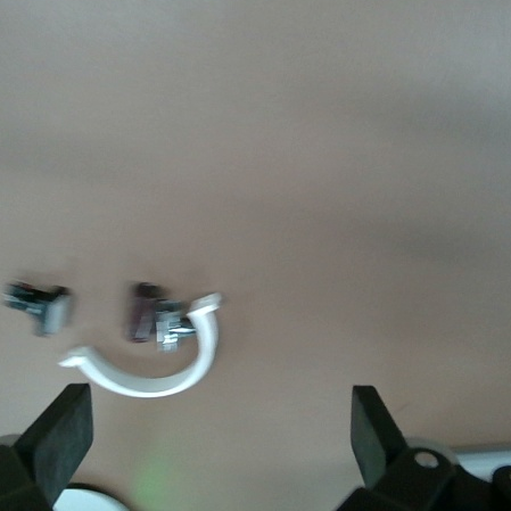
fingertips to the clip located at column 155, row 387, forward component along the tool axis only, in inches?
13.6 inches
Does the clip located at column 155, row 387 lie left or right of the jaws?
left
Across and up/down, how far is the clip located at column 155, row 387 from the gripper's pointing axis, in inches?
left 4.0 inches; down 5.5 inches
